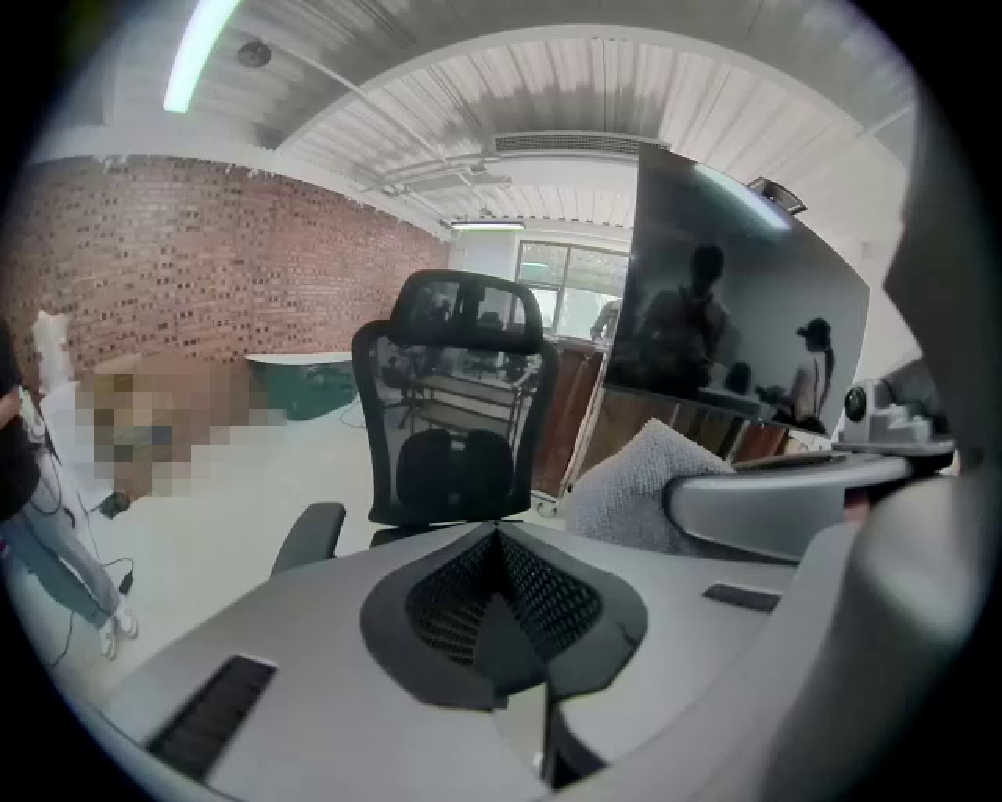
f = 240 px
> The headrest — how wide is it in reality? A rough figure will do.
~16cm.
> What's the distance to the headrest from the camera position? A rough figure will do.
~46cm.
